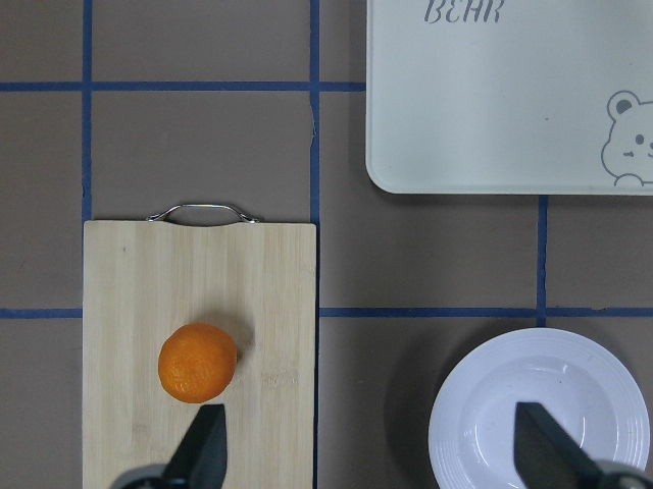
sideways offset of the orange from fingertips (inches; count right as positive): -5.2
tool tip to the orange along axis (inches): 10.0
